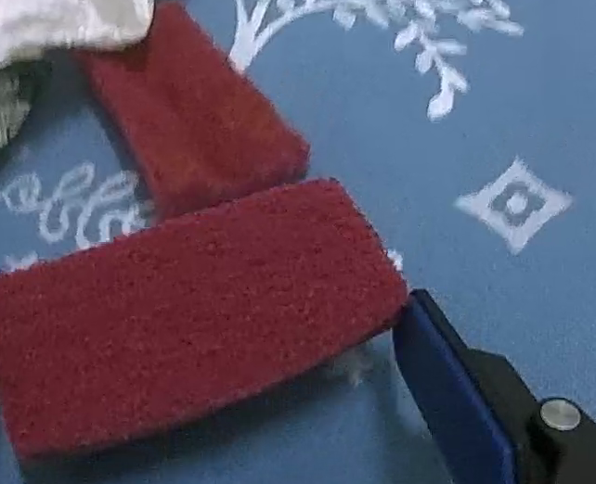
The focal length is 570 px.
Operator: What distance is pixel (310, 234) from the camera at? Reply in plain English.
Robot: In this image, the depth of pixel (310, 234) is roughly 11.6cm.
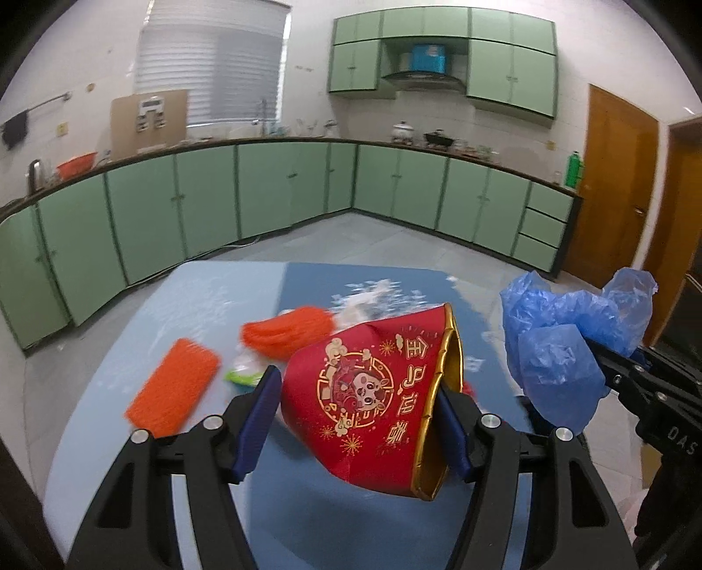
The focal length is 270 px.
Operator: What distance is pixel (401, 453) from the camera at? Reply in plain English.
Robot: In this image, the depth of pixel (401, 453) is roughly 8.1cm.
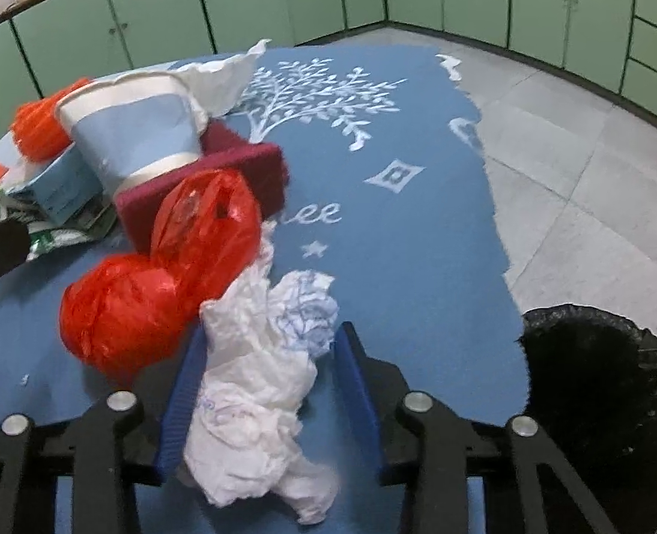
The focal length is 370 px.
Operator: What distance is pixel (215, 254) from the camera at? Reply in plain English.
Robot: In this image, the depth of pixel (215, 254) is roughly 11.5cm.
